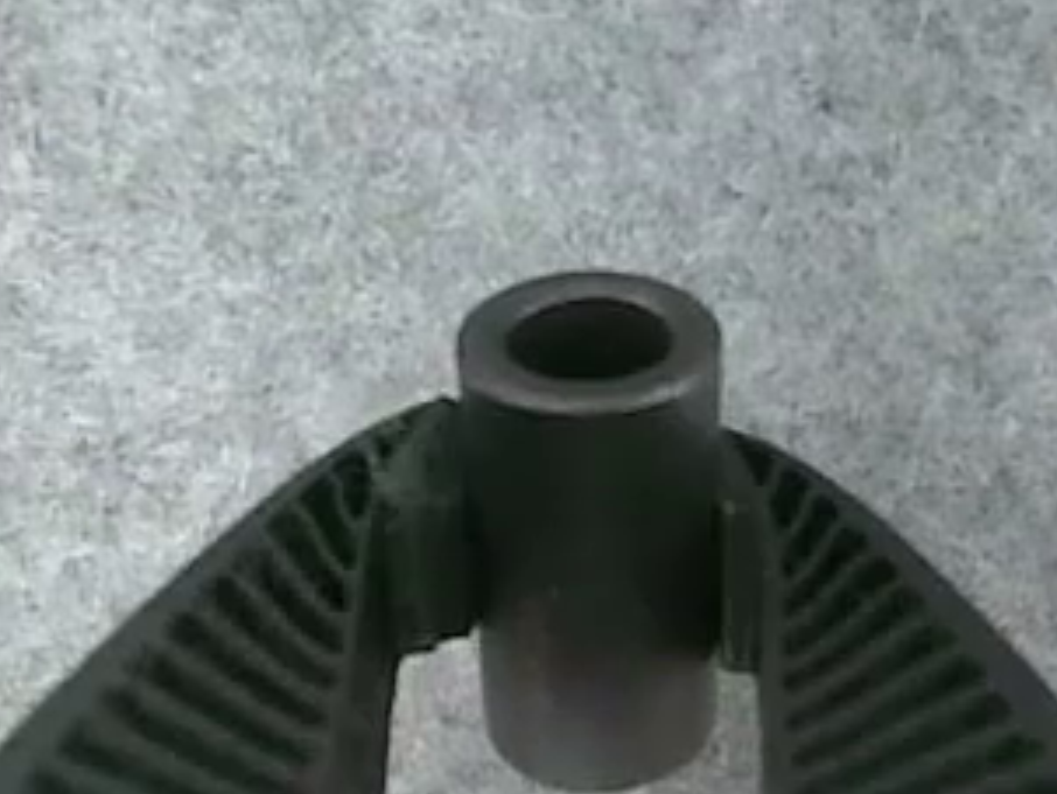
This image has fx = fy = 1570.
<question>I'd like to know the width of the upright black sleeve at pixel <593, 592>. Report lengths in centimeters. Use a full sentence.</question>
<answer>The physical width of the upright black sleeve at pixel <593, 592> comes out to 1.9 centimeters.</answer>
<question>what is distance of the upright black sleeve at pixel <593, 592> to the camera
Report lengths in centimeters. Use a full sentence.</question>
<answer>The distance between the lens and the upright black sleeve at pixel <593, 592> is 11.9 centimeters.</answer>
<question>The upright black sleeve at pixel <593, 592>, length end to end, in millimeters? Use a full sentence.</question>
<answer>Physically, the upright black sleeve at pixel <593, 592> is about 43 millimeters in length.</answer>
